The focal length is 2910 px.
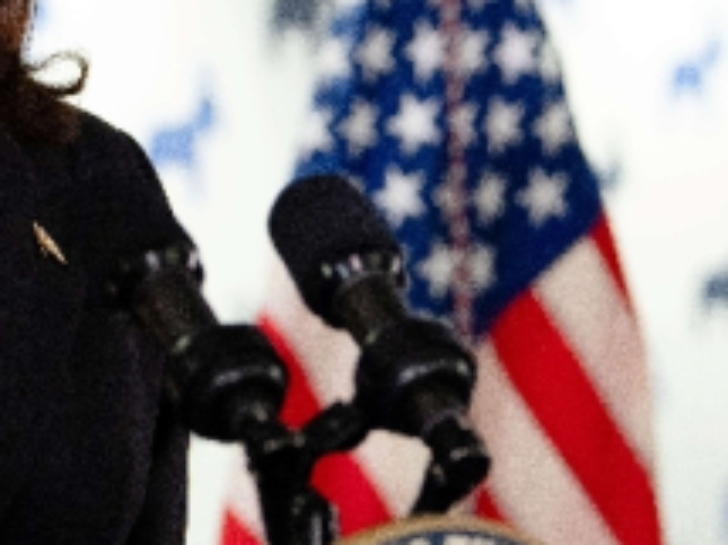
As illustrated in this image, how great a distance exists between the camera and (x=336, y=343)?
2942 millimetres

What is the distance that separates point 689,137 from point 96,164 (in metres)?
6.36

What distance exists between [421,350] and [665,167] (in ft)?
22.2

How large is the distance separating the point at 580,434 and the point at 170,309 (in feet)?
6.87

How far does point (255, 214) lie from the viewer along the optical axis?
640 cm

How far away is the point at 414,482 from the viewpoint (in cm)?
300

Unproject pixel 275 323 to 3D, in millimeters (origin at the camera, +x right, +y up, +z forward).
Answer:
(-88, -51, 2926)

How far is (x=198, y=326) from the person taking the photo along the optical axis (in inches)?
37.0

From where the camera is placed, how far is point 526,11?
10.0ft

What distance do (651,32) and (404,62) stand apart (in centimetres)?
469

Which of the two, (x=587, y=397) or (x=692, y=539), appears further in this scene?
(x=692, y=539)

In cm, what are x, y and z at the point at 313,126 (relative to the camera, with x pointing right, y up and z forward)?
(-5, 15, 301)

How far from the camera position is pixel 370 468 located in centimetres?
292

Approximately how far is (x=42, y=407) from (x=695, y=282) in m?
6.50

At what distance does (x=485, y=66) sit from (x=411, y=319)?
2106 mm

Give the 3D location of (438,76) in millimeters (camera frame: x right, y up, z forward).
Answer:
(77, 203, 3009)

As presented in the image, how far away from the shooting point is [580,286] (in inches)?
119

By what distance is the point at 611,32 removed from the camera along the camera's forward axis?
7499mm

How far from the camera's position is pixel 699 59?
7.76m
